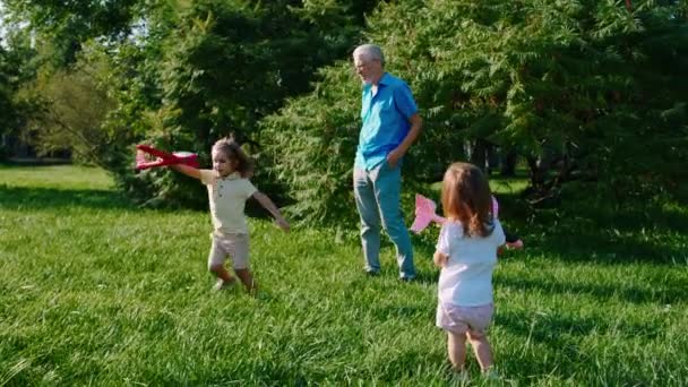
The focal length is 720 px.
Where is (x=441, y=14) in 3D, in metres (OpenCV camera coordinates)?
(1.17, -2.14, 8.56)

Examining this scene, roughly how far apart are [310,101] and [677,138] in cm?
433

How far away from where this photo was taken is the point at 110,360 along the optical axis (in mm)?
3453

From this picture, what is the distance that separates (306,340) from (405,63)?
522 cm

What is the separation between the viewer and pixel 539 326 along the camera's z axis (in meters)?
4.45

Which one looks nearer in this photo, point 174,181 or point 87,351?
point 87,351

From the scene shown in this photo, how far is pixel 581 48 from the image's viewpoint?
7.65 metres

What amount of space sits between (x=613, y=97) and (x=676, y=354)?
4.90 metres

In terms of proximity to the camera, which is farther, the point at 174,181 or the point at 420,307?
the point at 174,181

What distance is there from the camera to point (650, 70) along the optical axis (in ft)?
27.0

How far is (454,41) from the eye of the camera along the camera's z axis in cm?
813

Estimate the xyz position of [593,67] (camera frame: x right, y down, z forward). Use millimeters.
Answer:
(2661, -1345, 7637)

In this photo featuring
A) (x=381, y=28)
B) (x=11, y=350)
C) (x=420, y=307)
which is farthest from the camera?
(x=381, y=28)

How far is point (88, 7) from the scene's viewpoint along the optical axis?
19375 millimetres

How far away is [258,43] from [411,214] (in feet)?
16.1

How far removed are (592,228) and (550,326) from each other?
4162 millimetres

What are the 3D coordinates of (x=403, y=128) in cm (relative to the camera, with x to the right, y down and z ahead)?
(50, -55, 604)

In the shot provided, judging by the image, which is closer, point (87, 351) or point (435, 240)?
point (87, 351)

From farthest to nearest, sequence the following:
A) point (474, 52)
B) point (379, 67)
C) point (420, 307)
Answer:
point (474, 52) > point (379, 67) > point (420, 307)

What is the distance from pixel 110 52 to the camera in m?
20.5

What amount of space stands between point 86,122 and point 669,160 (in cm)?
3042

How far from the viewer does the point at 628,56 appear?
8.11 meters

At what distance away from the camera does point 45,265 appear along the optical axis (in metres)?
6.05
